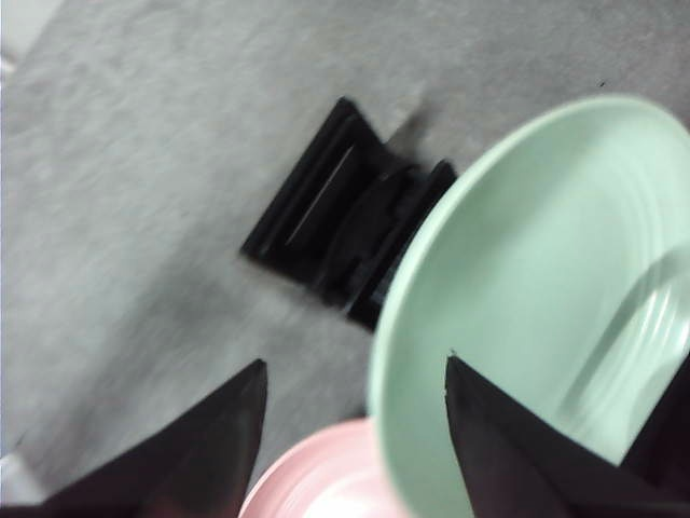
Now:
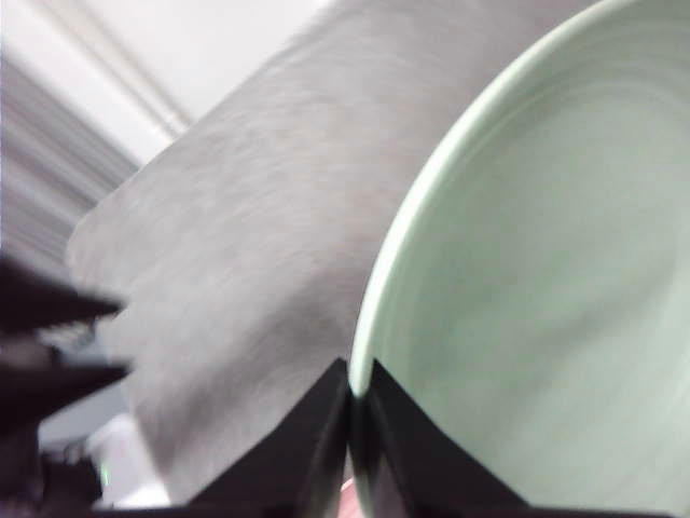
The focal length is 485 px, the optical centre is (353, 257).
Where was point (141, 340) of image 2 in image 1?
[4, 359]
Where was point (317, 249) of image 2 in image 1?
[183, 199]
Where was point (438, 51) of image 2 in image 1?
out of view
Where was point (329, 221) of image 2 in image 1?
[191, 161]
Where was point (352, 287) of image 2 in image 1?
[232, 237]
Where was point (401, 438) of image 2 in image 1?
on the gripper
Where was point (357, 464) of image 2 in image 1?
on the gripper
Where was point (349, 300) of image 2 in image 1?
[233, 254]
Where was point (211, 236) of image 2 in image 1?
[57, 213]
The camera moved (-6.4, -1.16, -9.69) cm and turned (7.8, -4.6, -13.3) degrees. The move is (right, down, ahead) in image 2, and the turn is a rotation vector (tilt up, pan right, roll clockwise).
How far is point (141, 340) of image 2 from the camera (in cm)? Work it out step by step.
Same point in image 1: (4, 359)
Lens distortion: small
Corrected for the turn = (4, 359) rotated by (-7.8, 4.6, 13.3) degrees = (31, 344)
Shift in x = 31 − 141 = -110 px
Pixels from centre = 31 − 353 = -322 px
Depth = (focal length × move right − pixels from centre × move ahead) / shift = (485 × (-6.4) − (-322) × (-9.69)) / (-110) = (-3104 − 3120.18) / (-110) = -6224.18 / (-110) = 56.6 cm
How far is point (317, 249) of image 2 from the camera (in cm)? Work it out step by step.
Same point in image 1: (183, 199)
Lens distortion: small
Corrected for the turn = (183, 199) rotated by (-7.8, 4.6, 13.3) degrees = (237, 234)
Shift in x = 237 − 317 = -80 px
Pixels from centre = 237 − 353 = -116 px
Depth = (focal length × move right − pixels from centre × move ahead) / shift = (485 × (-6.4) − (-116) × (-9.69)) / (-80) = (-3104 − 1124.04) / (-80) = -4228.04 / (-80) = 52.9 cm
